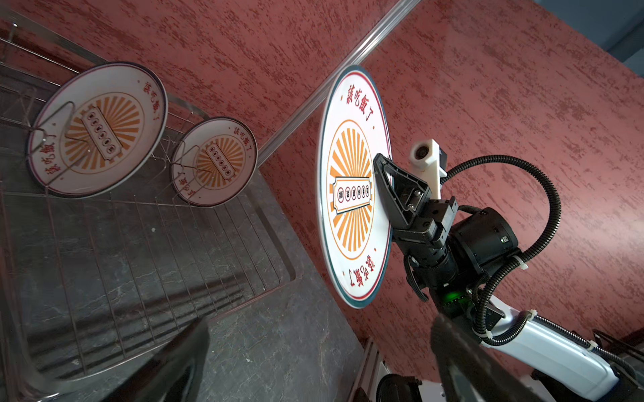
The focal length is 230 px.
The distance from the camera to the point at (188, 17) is 17.1 in.
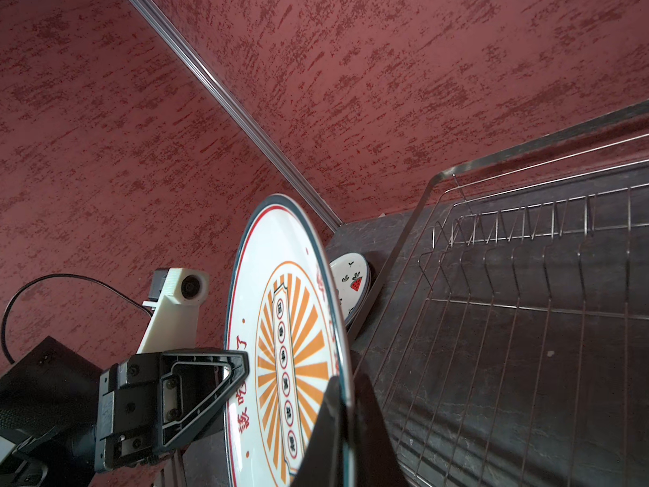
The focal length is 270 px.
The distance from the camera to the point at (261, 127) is 33.0 in.
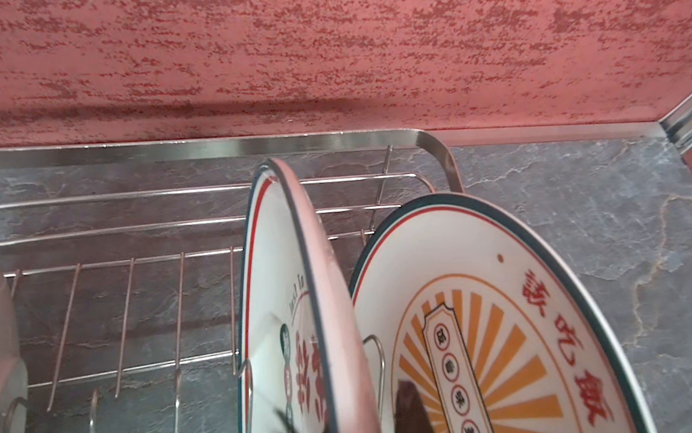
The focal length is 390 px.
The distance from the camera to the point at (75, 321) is 10.4 in.
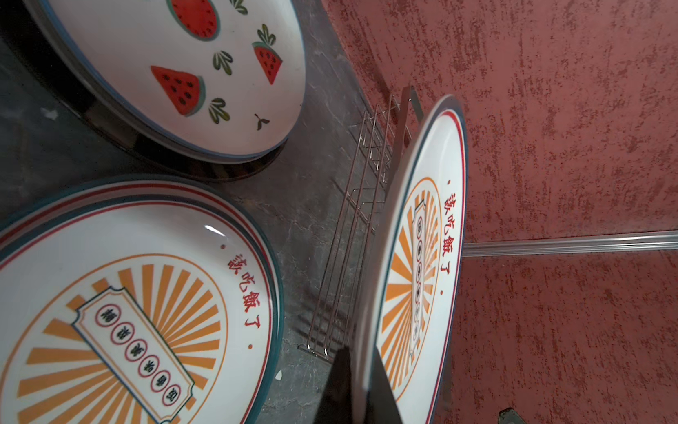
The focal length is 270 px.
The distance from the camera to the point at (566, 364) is 26.3 in.
